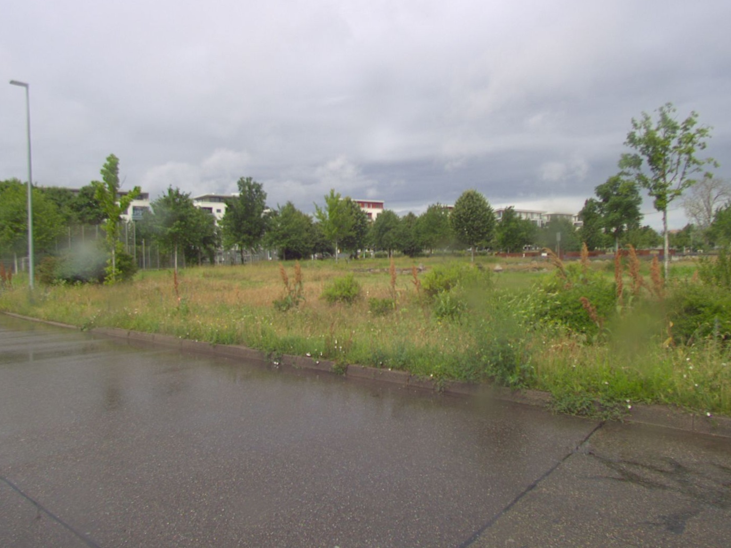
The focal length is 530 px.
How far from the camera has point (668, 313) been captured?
7473mm

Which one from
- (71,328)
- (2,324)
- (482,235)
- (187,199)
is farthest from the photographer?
(482,235)

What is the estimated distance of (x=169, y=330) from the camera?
10393mm

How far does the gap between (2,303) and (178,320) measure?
10317 millimetres

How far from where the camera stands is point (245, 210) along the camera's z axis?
173ft

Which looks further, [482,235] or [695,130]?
[482,235]

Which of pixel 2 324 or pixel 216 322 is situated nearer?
pixel 216 322

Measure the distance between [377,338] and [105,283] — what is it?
18.0 m

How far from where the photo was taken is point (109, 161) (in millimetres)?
20104

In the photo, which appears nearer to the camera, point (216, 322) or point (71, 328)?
point (216, 322)

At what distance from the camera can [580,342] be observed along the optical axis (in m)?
7.11

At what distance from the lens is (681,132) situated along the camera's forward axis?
1682cm

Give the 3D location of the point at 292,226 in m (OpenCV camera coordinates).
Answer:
(-10.91, -6.96, 78.71)

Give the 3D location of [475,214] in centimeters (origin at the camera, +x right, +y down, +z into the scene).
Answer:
(1119, -588, 5488)

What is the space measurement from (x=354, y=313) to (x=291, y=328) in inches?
48.5

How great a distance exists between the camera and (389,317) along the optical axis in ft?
33.1

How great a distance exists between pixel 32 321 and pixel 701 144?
2075cm

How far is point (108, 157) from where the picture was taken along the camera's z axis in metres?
20.1

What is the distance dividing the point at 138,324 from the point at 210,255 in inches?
2501

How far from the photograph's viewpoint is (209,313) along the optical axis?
1146cm

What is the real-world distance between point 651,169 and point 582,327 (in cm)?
1216

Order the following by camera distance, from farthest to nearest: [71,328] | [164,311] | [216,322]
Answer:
[71,328] → [164,311] → [216,322]

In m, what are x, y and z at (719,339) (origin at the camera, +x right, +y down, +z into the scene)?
(4.16, 0.75, 6.51)
